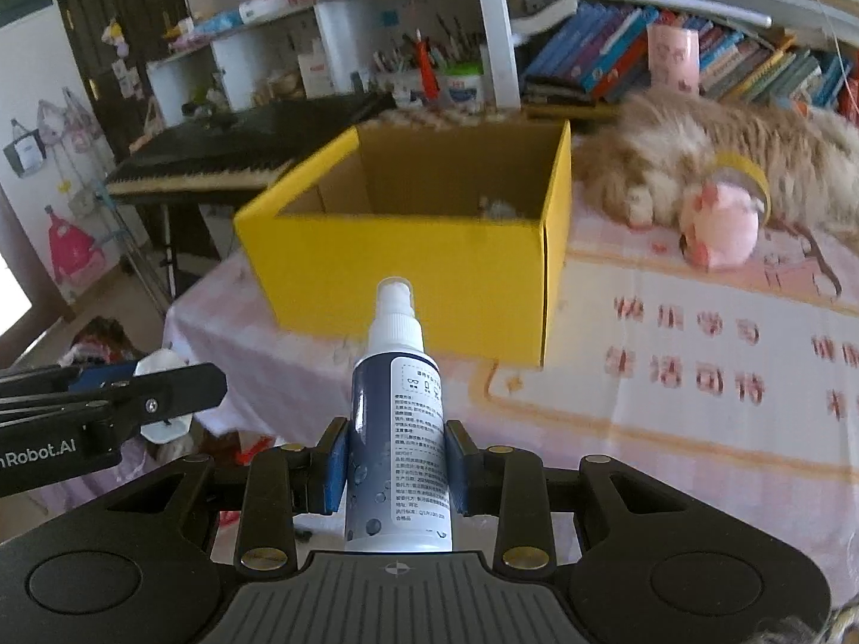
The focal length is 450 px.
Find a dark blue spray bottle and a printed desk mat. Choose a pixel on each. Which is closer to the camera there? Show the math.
Dark blue spray bottle: at (396, 416), depth ≈ 12.2 cm
Printed desk mat: at (709, 357), depth ≈ 28.0 cm
Depths: 12.2 < 28.0
Closer: dark blue spray bottle
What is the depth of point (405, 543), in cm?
9.6
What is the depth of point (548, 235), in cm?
24.8
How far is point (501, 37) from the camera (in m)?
0.615
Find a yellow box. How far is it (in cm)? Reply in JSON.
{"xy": [429, 249], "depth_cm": 27.5}
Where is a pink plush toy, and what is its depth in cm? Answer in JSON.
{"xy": [721, 226], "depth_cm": 32.1}
